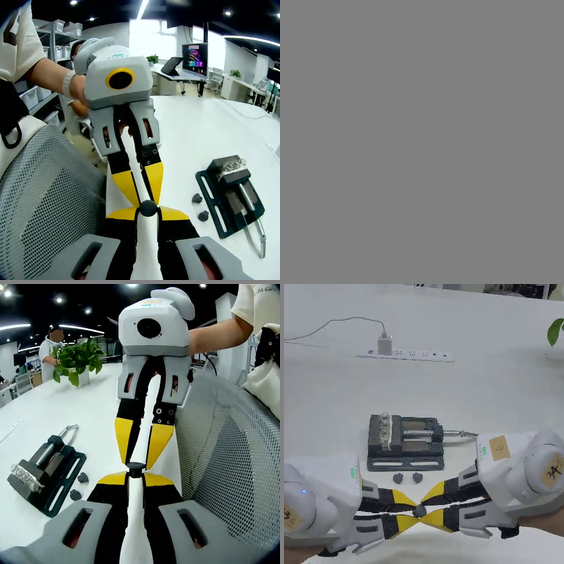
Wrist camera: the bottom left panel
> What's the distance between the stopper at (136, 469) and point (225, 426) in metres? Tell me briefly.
It's about 0.192 m.
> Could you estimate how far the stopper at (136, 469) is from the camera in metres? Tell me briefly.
That's 0.118 m.
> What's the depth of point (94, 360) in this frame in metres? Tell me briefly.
Estimated at 0.635 m.
